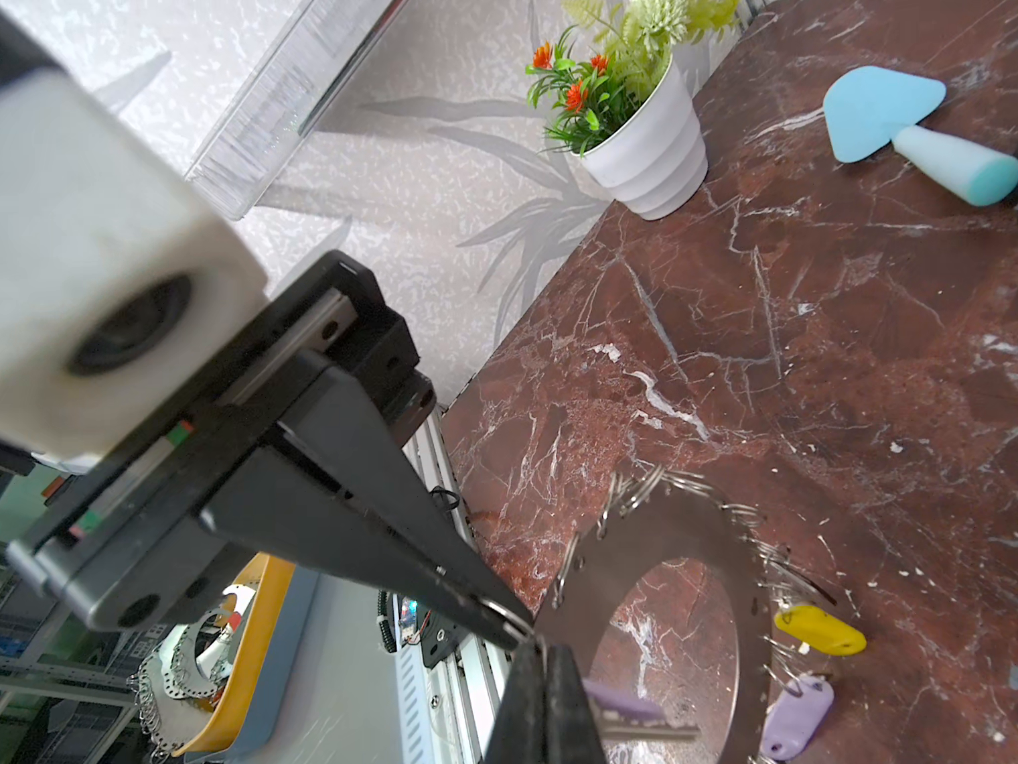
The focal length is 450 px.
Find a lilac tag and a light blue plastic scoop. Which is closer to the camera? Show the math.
Lilac tag: pixel (793, 718), depth: about 21.3 cm
Light blue plastic scoop: pixel (878, 102), depth: about 36.4 cm
Compare the depths: 21.3 < 36.4
Answer: lilac tag
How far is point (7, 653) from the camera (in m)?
1.916
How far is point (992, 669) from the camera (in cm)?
19.1
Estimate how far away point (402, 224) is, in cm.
64.5
